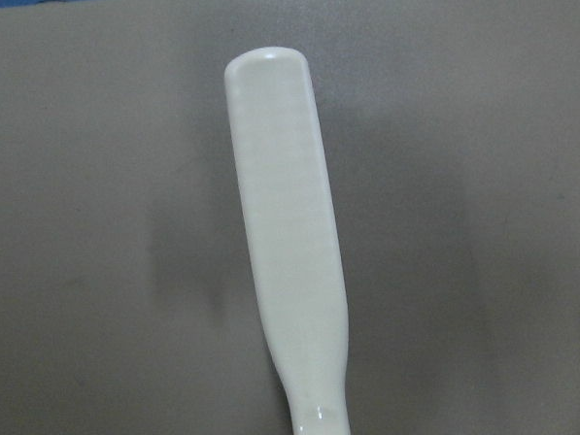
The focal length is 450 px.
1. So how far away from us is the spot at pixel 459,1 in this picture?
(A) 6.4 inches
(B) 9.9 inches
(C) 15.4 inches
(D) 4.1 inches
(B) 9.9 inches
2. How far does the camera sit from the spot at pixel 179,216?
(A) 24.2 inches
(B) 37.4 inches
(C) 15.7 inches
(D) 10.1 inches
(D) 10.1 inches
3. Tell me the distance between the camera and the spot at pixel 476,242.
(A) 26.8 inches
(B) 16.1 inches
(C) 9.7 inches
(C) 9.7 inches
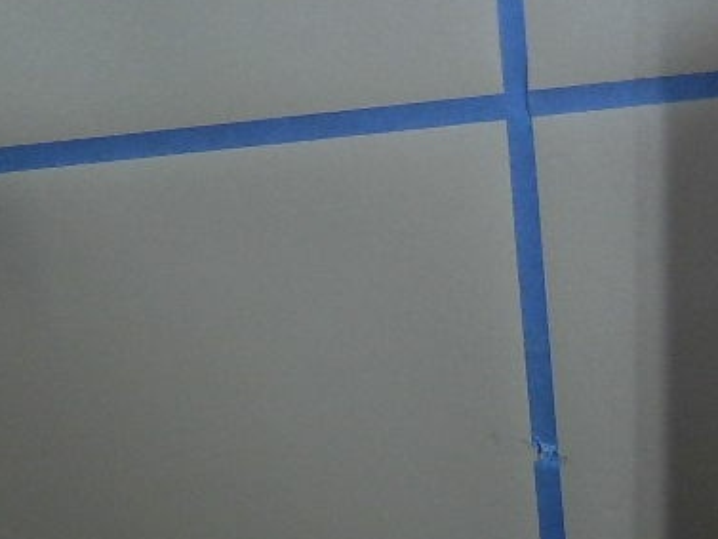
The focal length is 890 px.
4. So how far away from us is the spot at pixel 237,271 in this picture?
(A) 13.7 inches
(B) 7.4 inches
(A) 13.7 inches
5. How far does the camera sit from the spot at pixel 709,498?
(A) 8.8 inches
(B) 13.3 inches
(B) 13.3 inches
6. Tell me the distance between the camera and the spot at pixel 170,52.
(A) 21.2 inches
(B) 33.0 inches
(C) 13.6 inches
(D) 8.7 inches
(C) 13.6 inches
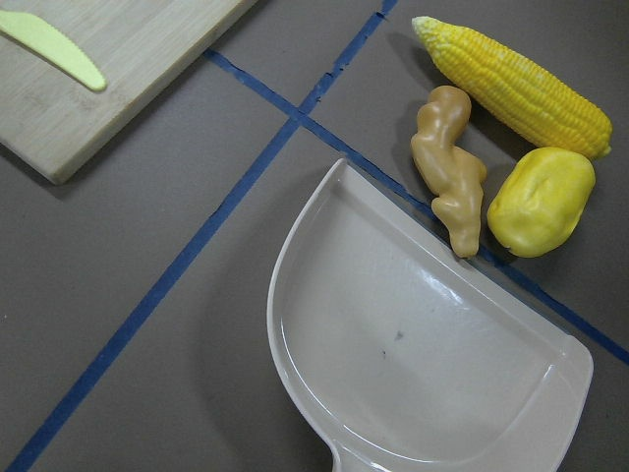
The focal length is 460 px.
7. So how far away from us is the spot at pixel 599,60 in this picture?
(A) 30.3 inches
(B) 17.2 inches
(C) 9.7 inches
(B) 17.2 inches
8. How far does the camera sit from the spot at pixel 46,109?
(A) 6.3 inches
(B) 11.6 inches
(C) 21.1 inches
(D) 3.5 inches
(B) 11.6 inches
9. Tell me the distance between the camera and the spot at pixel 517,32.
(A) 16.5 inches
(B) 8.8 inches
(A) 16.5 inches
